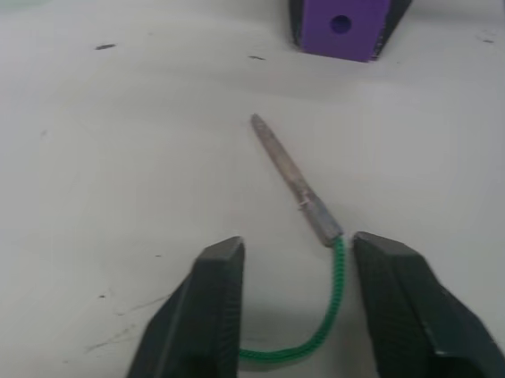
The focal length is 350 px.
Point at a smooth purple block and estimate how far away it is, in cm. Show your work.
Location: (324, 36)
Endpoints: (302, 23), (381, 31)
Apparent size = sqrt((381 - 302)**2 + (31 - 23)**2) = 79 px
True size ~ 2.9 cm
Distance from the camera = focal length * true size / apparent size = 350 * 2.9 / 79 = 12.8 cm
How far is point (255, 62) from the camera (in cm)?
14.0
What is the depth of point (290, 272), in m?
0.10
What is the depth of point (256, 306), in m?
0.09
